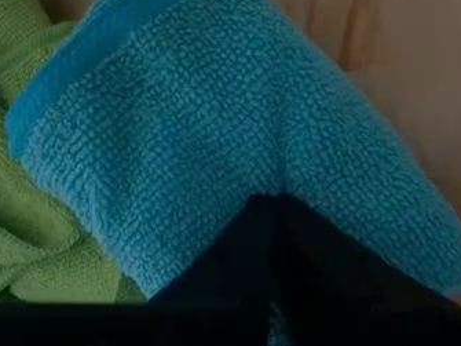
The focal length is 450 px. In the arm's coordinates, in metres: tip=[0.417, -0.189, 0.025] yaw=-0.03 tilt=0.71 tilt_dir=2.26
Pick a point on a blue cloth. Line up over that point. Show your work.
Blue cloth: pixel (189, 110)
Going straight down, the gripper lands at: (316, 221)
Offset right in the picture ~ -0.013 m
Offset up in the picture ~ 0.026 m
Picture right, in the arm's axes = (cos(yaw), sin(yaw)) = (cos(-0.03), sin(-0.03)) = (1.000, -0.030)
Picture up, in the arm's axes = (-sin(yaw), cos(yaw)) = (0.030, 1.000)
Move = offset right * picture right + offset up * picture up = -0.013 * (1.000, -0.030) + 0.026 * (0.030, 1.000) = (-0.012, 0.026) m
Goal = tip + move = (0.417, -0.189) + (-0.012, 0.026) = (0.405, -0.163) m
Length of the move = sqrt((-0.012)**2 + 0.026**2) = 0.029 m
Lined up already (within 0.02 m)? 0.029 >= 0.02, so no
